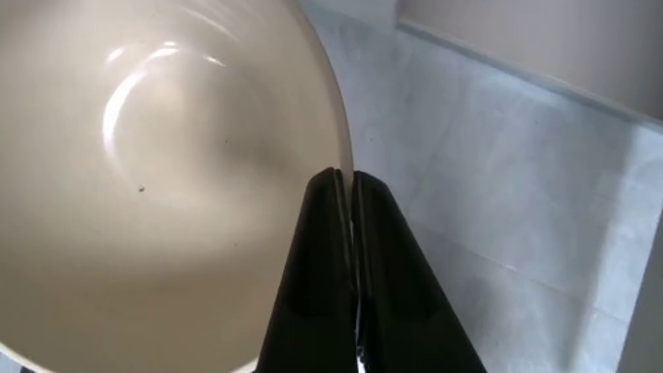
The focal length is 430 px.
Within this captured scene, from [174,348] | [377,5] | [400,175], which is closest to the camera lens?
[174,348]

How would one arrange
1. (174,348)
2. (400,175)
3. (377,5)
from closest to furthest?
1. (174,348)
2. (377,5)
3. (400,175)

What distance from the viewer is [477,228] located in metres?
0.658

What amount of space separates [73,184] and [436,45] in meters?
0.588

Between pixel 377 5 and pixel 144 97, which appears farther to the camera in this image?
pixel 377 5

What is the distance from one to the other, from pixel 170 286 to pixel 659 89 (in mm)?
573

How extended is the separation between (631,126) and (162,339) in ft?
2.275

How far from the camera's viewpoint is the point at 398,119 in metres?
0.675

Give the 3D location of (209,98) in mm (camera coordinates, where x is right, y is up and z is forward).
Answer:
(-54, 39, 192)

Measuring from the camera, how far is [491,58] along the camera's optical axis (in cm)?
54.6

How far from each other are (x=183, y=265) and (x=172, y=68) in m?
0.088

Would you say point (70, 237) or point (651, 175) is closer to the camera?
point (70, 237)

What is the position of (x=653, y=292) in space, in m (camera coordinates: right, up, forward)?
(0.357, -0.119, 0.494)

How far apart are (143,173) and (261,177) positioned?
6.0 centimetres

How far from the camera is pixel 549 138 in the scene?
645 mm

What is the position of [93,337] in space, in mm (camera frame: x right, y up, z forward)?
(-89, -57, 158)

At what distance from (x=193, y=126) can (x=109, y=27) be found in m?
0.054

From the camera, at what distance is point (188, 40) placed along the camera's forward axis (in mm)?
185

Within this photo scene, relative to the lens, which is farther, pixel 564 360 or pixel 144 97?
pixel 564 360

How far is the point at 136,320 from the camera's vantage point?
168 mm

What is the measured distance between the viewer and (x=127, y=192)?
0.658ft

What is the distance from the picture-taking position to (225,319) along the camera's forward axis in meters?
0.162

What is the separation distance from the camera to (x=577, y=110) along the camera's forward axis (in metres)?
0.642
